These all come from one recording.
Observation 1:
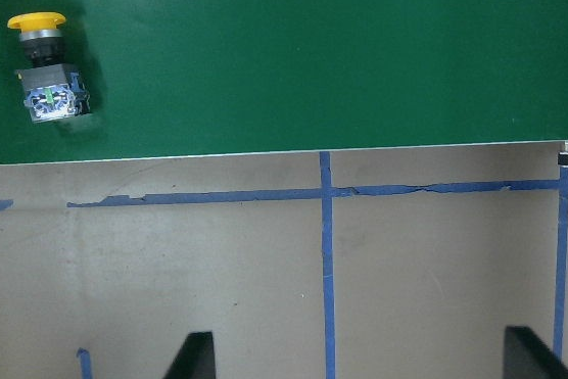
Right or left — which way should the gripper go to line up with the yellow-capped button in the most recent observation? left
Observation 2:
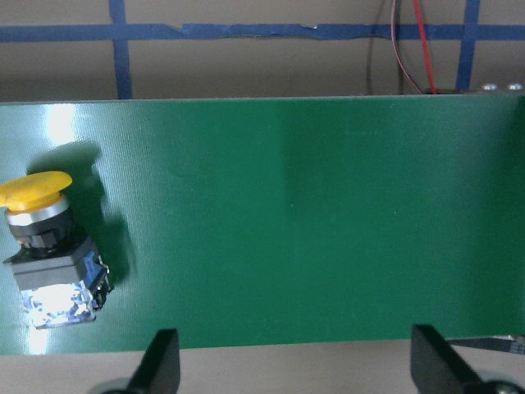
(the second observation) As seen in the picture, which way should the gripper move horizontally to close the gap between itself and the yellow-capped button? left
